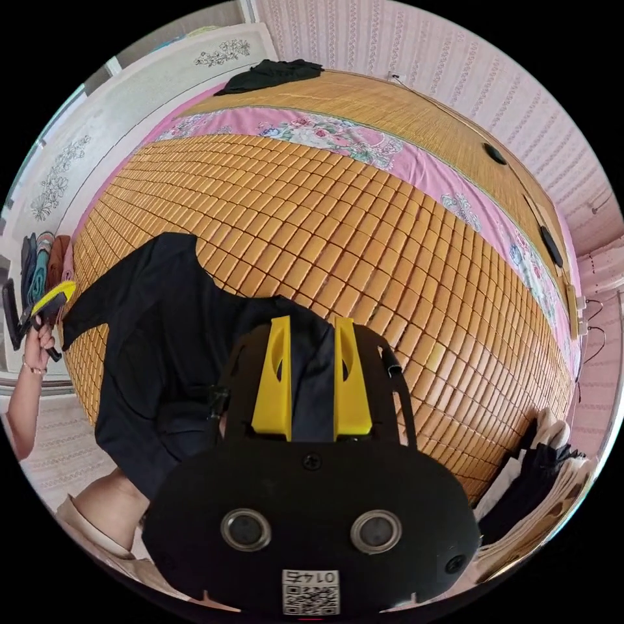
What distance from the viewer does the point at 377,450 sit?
45mm

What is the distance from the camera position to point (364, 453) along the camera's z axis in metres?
0.04

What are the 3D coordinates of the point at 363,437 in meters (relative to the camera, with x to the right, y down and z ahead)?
(0.018, 0.044, 0.057)

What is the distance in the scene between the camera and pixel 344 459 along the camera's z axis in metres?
0.04

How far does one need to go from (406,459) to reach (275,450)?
41mm

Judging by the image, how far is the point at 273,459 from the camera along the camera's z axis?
1.71 inches

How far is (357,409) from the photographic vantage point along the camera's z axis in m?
0.06

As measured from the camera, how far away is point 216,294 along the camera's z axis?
0.844ft

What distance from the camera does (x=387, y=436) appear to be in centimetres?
5.4

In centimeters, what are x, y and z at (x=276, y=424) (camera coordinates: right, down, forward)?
(-1.4, 3.9, 5.9)

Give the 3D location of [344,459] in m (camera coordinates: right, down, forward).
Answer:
(0.009, 0.042, 0.044)

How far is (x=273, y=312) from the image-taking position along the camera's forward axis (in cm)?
24.3

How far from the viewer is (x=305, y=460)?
4.4cm
